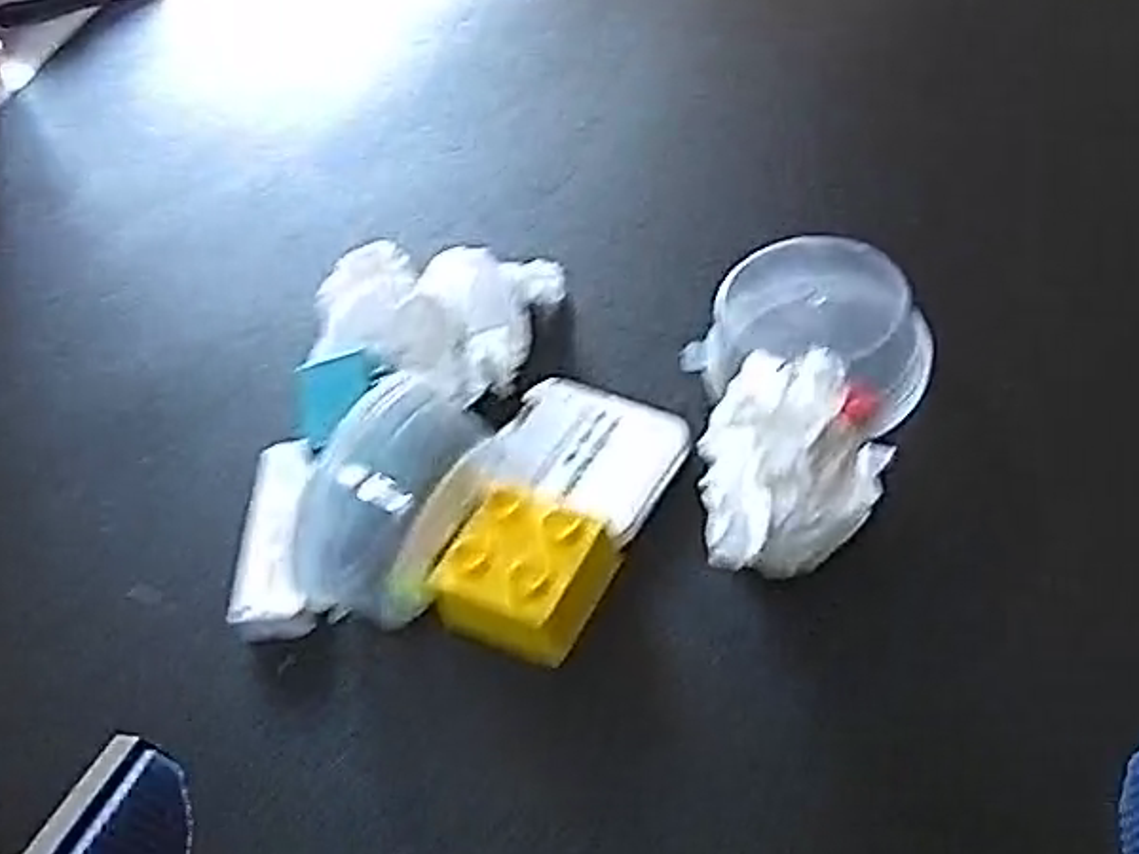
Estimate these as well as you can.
Which half of the picture would contain the white tissue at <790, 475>, right or left, after a flip that keeps the top and bottom edges where they are?
Answer:
Left.
If a person described the yellow brick at <526, 570> as being to the left of the white tissue here, did they make an error?
Answer:
No.
